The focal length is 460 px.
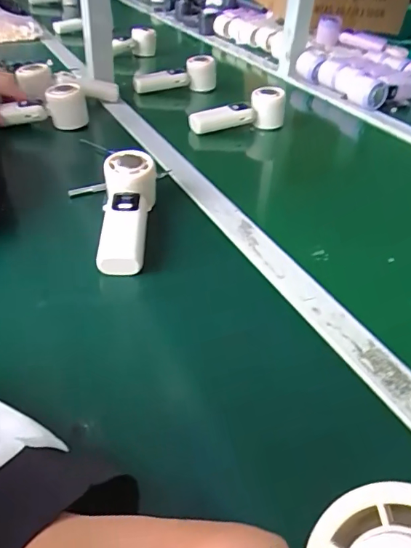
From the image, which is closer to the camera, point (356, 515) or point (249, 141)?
point (356, 515)

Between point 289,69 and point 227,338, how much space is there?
0.72m

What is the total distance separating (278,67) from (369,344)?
2.788 feet

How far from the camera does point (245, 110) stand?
76.0cm

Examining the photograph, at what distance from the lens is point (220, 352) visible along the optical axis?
575 mm

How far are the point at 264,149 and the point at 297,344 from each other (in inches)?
16.20

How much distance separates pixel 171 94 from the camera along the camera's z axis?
0.92 metres

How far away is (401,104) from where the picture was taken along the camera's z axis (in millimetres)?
912

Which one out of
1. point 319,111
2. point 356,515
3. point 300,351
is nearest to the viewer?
point 356,515

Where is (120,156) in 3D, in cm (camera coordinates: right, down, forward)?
(-9.9, -13.7, 53.3)

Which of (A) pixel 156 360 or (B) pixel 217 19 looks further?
(B) pixel 217 19

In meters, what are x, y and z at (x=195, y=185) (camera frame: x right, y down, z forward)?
(-0.014, -0.118, 0.612)

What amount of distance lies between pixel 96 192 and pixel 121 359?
210 mm

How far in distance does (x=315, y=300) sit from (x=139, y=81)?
0.68 metres

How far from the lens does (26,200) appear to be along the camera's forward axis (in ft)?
2.54

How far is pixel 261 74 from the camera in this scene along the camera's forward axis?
1170 millimetres

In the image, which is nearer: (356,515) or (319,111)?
(356,515)

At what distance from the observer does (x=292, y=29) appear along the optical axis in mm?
968

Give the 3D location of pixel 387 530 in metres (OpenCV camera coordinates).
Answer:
(0.051, 0.071, 0.127)

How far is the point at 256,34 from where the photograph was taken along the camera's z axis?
121.2 centimetres

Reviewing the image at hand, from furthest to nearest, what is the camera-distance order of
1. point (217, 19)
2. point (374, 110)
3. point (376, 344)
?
point (217, 19), point (374, 110), point (376, 344)

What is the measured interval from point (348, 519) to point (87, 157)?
26.64 inches

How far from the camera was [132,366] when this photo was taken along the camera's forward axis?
576mm
